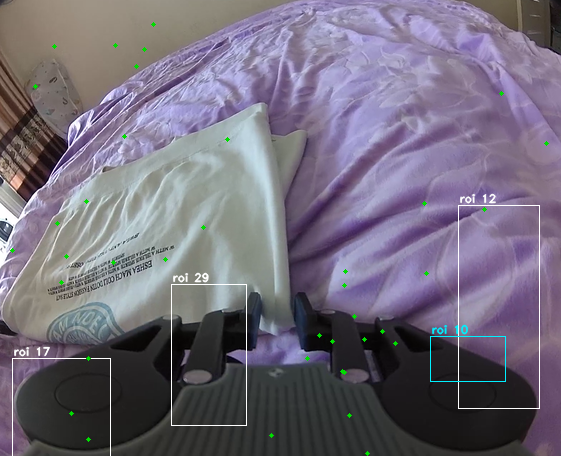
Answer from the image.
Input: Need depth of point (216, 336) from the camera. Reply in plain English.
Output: It's about 7.5 centimetres away.
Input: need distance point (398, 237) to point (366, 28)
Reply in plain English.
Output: Somewhere around 49.5 centimetres.
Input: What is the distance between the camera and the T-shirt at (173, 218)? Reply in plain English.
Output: 25.8 centimetres.
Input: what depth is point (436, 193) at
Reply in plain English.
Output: Maybe 15.0 centimetres.
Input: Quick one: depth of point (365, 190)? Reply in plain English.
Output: 19.3 centimetres or so.
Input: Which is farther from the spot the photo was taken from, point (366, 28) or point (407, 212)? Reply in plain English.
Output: Farther: point (366, 28)
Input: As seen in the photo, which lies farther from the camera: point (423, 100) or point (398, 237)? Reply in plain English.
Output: I'd go with point (423, 100).
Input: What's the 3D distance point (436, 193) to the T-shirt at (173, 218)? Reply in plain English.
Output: They're about 23.5 centimetres apart.
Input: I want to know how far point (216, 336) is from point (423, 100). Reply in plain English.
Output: 25.0 centimetres or so.
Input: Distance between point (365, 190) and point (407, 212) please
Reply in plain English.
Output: It's about 4.2 centimetres.
